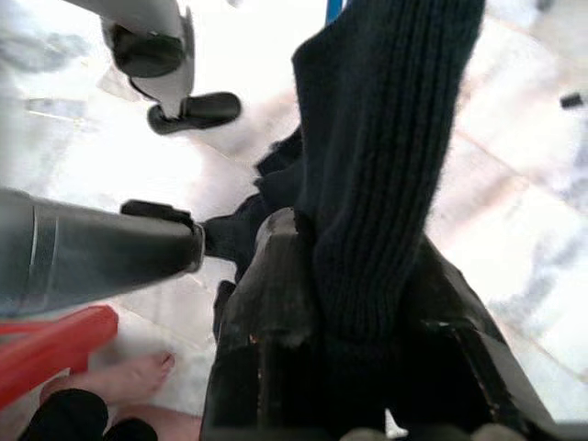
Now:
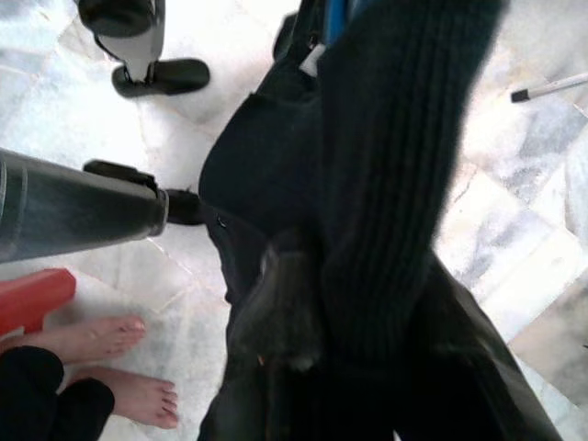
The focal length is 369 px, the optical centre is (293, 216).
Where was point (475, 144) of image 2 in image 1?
[523, 156]
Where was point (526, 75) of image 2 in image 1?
[577, 79]
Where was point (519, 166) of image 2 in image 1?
[577, 177]
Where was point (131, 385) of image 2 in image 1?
[175, 424]
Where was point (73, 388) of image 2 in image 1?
[116, 428]
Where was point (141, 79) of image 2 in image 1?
[175, 116]
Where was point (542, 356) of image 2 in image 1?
out of view
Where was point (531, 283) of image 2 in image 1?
out of view
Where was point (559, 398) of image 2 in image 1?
out of view
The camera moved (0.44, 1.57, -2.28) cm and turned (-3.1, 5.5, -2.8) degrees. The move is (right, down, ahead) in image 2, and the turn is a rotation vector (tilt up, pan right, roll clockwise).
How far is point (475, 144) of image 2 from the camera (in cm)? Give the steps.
Match in image 1: (523, 156)
Lens distortion: small
Without the rotation = (523, 156) rotated by (3.1, -5.5, 2.8) degrees = (481, 149)
Shift in x = 481 - 475 = 6 px, too small to triangulate
Estimated depth: about 80.1 cm
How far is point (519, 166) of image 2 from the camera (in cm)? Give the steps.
Match in image 1: (577, 177)
Lens distortion: small
Without the rotation = (577, 177) rotated by (3.1, -5.5, 2.8) degrees = (528, 172)
Shift in x = 528 - 519 = 9 px, too small to triangulate
Estimated depth: about 81.2 cm
